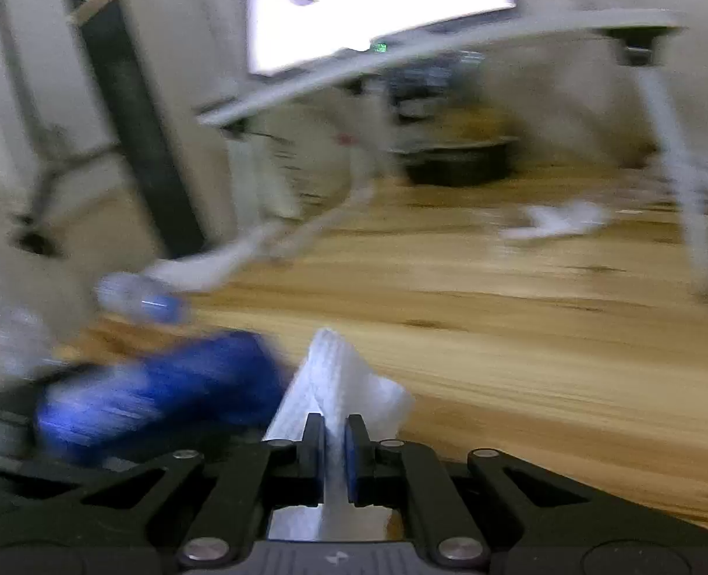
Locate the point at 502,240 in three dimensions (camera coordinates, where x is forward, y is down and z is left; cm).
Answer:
(39.4, -4.6, -14.1)

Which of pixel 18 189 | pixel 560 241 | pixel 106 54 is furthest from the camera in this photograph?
pixel 18 189

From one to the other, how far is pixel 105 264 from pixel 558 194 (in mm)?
714

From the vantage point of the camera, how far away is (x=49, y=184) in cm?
56.5

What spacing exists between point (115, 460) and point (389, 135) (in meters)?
0.67

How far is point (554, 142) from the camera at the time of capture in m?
0.60

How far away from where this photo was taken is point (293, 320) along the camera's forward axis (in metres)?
0.40

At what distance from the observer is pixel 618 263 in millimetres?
330

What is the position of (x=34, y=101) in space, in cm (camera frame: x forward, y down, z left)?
(52.4, -32.5, 52.2)

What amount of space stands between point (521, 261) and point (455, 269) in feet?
0.21

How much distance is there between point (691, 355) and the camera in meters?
0.21

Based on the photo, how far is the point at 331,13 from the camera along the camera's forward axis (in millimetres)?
316

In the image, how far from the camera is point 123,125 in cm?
53.2

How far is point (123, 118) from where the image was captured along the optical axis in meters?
0.53

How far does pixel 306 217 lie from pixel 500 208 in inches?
12.68

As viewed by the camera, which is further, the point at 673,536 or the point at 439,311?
the point at 439,311

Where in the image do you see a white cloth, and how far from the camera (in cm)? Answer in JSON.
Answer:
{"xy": [337, 387], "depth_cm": 13.9}

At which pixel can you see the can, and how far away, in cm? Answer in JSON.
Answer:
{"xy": [156, 387], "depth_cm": 16.7}

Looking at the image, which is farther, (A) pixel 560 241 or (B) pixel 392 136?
(B) pixel 392 136
